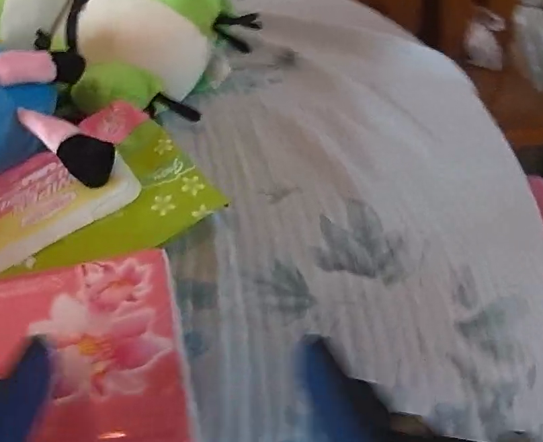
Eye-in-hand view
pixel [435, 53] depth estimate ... 15.2in.
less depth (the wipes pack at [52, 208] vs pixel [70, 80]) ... The wipes pack at [52, 208].
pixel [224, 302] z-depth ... 8.2in.
